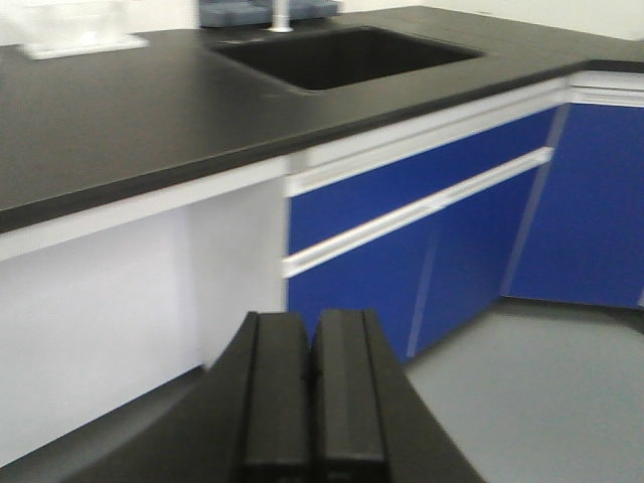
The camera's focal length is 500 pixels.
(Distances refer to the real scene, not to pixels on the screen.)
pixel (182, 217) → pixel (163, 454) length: 91.0 cm
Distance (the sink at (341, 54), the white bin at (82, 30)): 58.5 cm
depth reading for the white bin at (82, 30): 97.9 cm
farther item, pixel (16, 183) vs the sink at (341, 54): The sink at (341, 54)
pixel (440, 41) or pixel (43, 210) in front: Pixel (43, 210)
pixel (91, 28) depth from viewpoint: 98.6 cm
